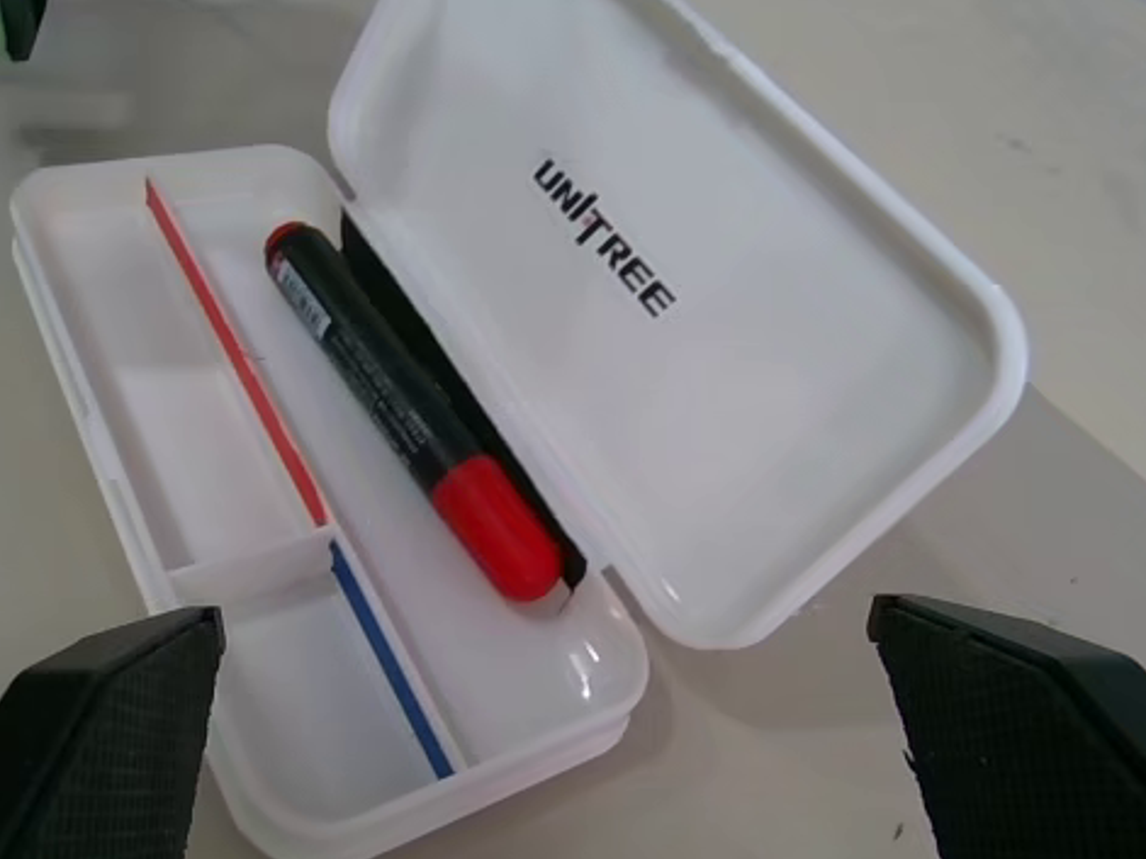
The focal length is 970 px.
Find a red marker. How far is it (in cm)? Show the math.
Pixel: (468, 485)
Edge pixels: (385, 432), (438, 393)
Span in pixels = sqrt((438 - 385)**2 + (432 - 393)**2) = 66 px
Actual span ~ 1.5 cm
Distance from the camera = focal length * actual span / span in pixels = 970 * 1.5 / 66 = 22.0 cm
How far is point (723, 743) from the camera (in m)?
0.202
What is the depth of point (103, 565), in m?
0.202
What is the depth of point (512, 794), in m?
0.184
